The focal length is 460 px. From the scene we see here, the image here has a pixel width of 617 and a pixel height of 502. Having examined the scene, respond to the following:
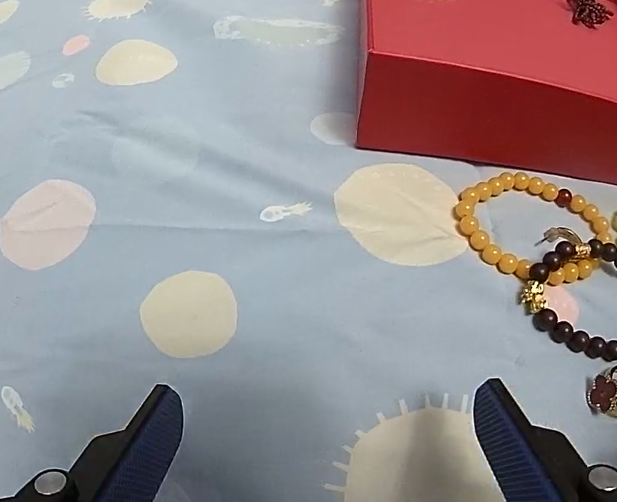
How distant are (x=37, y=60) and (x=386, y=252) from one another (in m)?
0.24

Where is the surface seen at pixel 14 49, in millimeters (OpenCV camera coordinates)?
(-202, -138, 248)

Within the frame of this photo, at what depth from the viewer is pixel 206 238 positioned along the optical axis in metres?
0.17

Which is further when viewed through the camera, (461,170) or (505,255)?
(461,170)

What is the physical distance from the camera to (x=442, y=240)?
172 mm

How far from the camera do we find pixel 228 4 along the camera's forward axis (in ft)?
0.85

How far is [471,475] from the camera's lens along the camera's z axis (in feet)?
0.42

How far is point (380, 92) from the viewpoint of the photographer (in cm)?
16.5

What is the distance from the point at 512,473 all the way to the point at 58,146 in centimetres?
22.4

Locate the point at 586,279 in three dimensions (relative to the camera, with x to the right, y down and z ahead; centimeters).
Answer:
(11.4, 1.1, 16.6)

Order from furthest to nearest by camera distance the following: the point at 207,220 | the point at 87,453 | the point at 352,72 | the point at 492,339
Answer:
the point at 352,72 > the point at 207,220 > the point at 492,339 > the point at 87,453

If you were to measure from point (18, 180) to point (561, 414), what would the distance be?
9.84 inches

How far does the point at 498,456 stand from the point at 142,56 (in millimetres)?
251

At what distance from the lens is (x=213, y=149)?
194 mm

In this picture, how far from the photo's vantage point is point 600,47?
0.26 metres

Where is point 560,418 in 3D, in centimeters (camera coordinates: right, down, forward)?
(8.8, 5.8, 13.7)

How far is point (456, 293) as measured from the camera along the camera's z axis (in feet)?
0.53

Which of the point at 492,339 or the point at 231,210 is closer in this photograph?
the point at 492,339

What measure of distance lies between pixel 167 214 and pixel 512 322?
13.7 centimetres

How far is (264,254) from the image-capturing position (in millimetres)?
169

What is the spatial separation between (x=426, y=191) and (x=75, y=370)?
152mm

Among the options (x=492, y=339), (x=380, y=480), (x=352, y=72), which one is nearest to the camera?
(x=380, y=480)

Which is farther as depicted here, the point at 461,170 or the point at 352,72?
the point at 352,72
